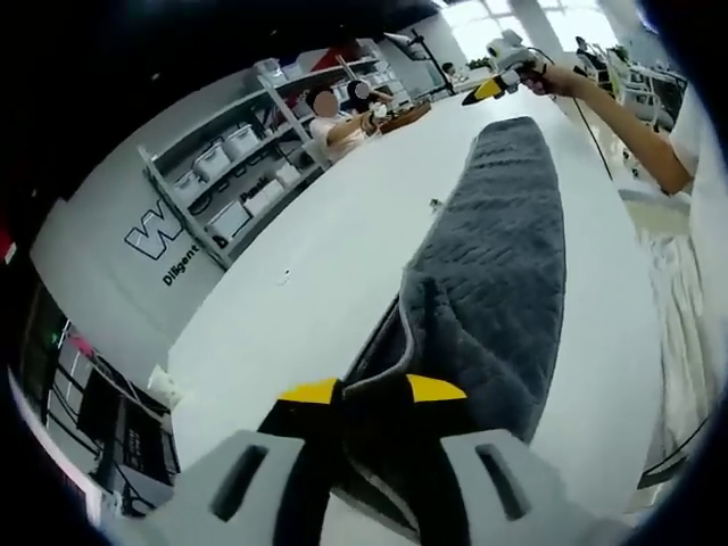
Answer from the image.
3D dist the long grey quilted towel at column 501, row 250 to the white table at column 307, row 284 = 30.9 centimetres
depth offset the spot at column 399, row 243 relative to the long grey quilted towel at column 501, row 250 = 12.7 centimetres
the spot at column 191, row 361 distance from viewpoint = 48.5 centimetres
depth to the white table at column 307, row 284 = 40.7 centimetres
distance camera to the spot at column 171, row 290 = 187.2 centimetres
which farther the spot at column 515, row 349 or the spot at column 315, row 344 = The spot at column 315, row 344
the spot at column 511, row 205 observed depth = 25.7 centimetres
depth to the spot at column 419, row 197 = 42.1 centimetres
